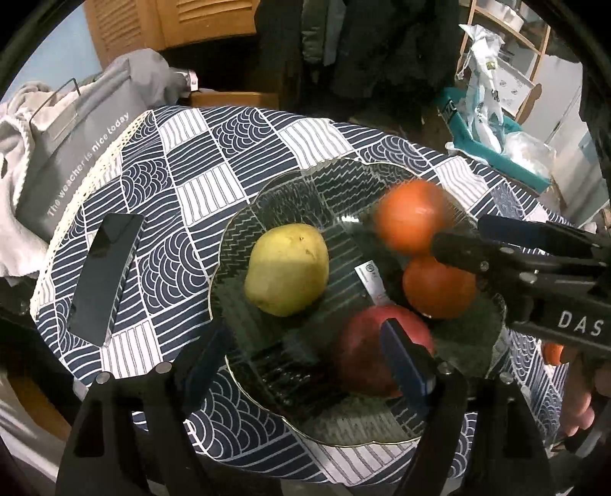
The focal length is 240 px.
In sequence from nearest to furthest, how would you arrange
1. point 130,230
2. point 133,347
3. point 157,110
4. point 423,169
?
1. point 133,347
2. point 130,230
3. point 423,169
4. point 157,110

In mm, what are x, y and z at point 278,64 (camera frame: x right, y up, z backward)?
(-57, 440, -399)

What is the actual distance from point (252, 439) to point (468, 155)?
0.579m

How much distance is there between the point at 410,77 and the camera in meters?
0.398

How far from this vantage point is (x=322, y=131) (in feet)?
0.874

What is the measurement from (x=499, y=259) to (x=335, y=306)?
143 mm

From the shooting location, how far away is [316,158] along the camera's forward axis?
0.258 meters

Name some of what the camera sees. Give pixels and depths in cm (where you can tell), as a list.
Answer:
- glass plate (237,366)
- red apple (367,351): 13.5 cm
- yellow pear (286,269): 15.7 cm

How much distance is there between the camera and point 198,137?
27.4 cm

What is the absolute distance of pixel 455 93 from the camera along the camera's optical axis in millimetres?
411

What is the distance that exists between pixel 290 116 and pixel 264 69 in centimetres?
30.2

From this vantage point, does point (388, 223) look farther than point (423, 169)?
No

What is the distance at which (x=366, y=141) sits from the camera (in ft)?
0.887

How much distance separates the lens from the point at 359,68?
35.1cm

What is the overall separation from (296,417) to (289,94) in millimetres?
782

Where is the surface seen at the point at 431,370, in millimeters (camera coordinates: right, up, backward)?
(46, -40, -68)

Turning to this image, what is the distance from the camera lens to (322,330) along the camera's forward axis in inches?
7.44

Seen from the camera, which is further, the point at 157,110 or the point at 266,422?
the point at 157,110
